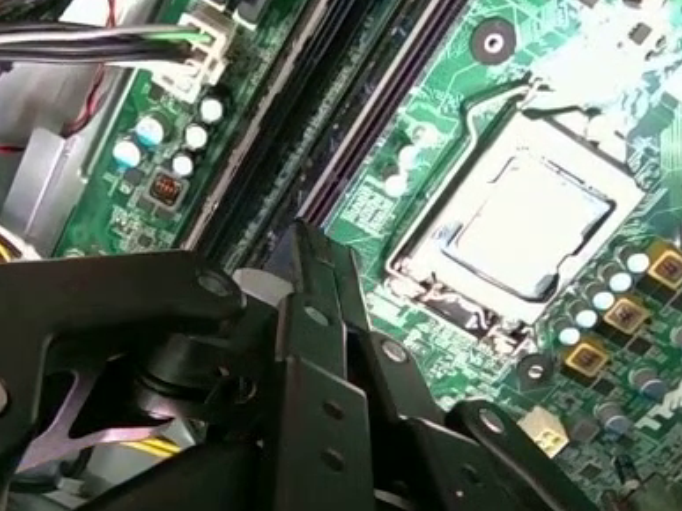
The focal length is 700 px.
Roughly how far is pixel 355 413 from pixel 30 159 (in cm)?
15.9

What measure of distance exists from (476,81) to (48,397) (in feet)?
0.488

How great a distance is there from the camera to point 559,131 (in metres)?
0.202

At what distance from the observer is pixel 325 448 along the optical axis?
3.25 inches

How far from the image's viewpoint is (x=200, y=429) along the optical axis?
111mm

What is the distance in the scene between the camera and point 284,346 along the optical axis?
0.344 feet

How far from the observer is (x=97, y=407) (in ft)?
0.336

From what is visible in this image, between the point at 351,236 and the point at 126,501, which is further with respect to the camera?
the point at 351,236

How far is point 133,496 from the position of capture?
2.76 inches

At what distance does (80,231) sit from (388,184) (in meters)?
0.097

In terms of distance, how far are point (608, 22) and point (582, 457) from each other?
14.5cm

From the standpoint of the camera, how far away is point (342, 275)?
14.9cm

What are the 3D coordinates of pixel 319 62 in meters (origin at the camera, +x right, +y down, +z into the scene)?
(-0.006, -0.051, 0.191)

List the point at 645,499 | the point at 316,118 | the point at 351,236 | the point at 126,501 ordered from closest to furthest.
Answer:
1. the point at 126,501
2. the point at 316,118
3. the point at 351,236
4. the point at 645,499

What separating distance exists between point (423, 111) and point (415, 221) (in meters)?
0.031

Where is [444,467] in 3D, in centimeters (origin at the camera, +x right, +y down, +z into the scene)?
(1.4, 2.8, 9.2)

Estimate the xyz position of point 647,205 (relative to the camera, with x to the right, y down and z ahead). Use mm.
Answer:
(89, -14, 216)

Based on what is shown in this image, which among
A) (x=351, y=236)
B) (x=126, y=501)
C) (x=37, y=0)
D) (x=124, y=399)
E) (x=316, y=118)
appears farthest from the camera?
(x=351, y=236)

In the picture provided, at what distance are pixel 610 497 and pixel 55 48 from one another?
23.4 centimetres

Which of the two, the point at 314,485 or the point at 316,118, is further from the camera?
the point at 316,118

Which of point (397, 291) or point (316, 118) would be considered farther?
point (397, 291)

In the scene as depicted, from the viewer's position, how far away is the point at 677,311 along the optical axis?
0.754 ft

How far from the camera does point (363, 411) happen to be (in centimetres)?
9.6
